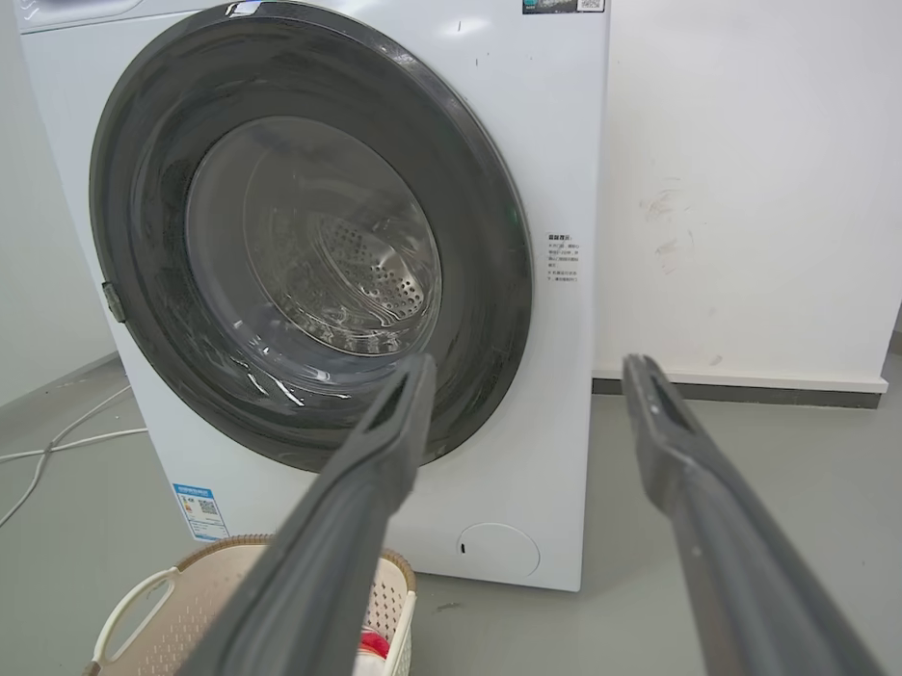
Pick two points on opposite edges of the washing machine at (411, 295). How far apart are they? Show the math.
Actual size ≈ 54.7 cm
Opposite edges: (100, 295), (592, 295)
Size in the image = 592 - 100 = 492 px
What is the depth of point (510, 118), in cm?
42.3
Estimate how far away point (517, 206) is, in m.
0.418
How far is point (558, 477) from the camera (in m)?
0.578
